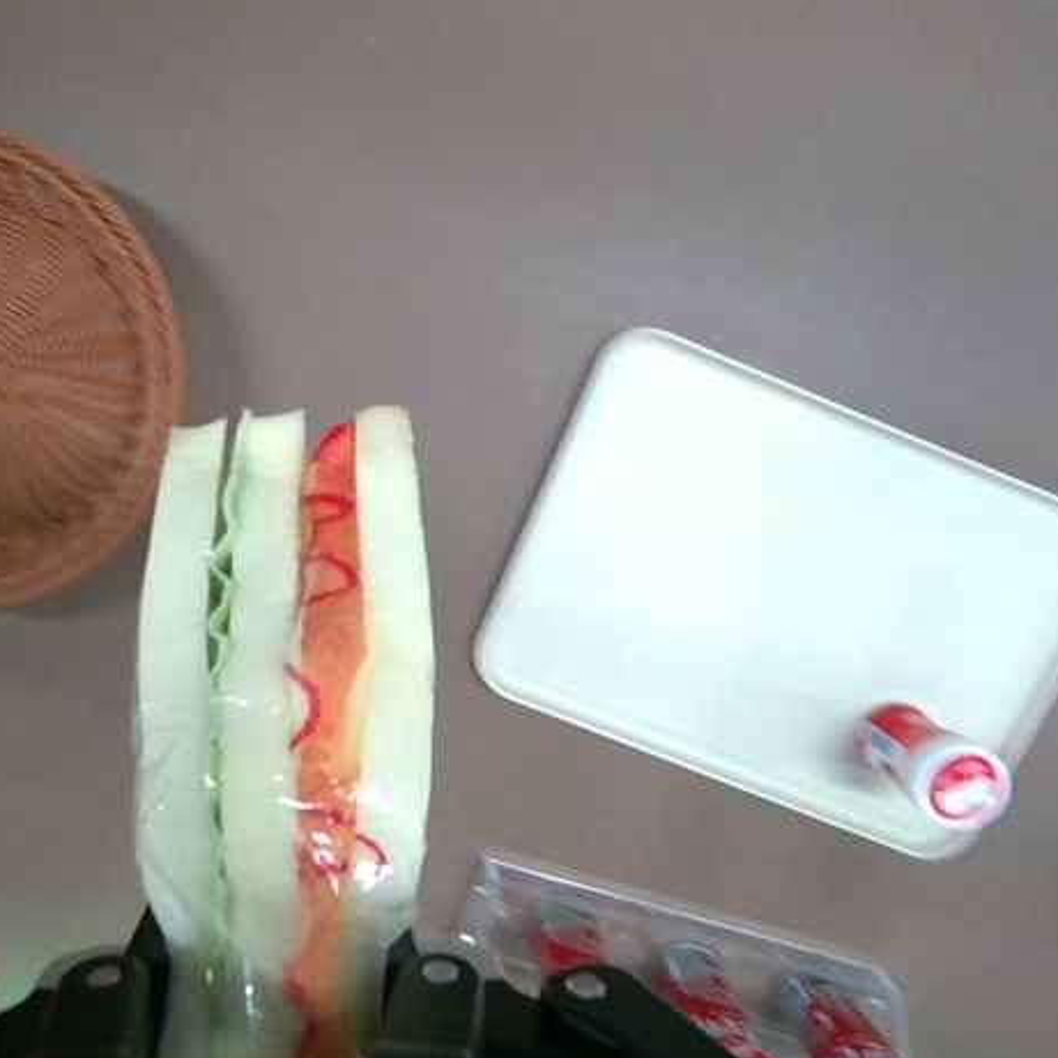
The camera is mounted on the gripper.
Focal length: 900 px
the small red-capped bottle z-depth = 55.1 cm
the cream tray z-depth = 60.0 cm
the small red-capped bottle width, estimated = 5.2 cm
